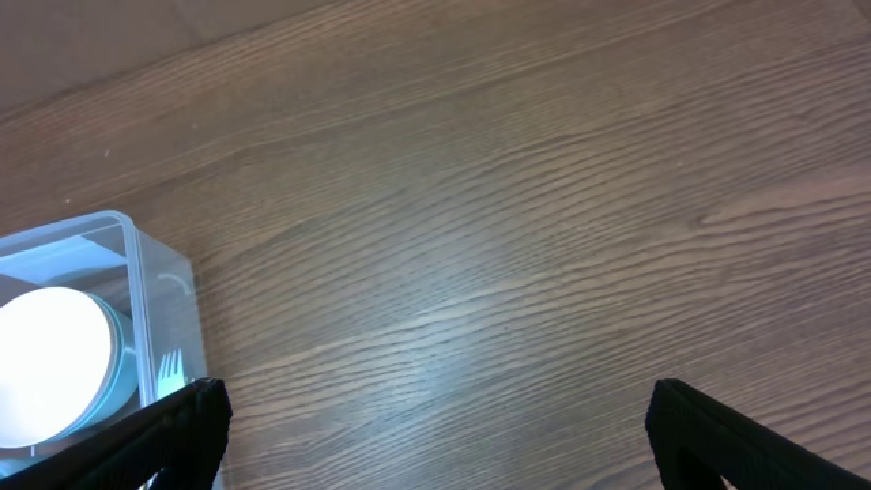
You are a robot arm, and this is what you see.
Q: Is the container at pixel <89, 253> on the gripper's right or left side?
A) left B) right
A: A) left
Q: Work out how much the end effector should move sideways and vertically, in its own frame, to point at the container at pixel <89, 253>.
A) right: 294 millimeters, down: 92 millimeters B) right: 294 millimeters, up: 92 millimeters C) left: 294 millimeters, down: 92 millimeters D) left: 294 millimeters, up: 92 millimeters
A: C) left: 294 millimeters, down: 92 millimeters
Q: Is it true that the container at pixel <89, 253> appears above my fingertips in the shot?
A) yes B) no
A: A) yes
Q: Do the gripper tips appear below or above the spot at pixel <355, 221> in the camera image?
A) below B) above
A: A) below
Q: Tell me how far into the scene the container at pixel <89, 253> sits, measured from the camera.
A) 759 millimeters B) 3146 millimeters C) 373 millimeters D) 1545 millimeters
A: C) 373 millimeters
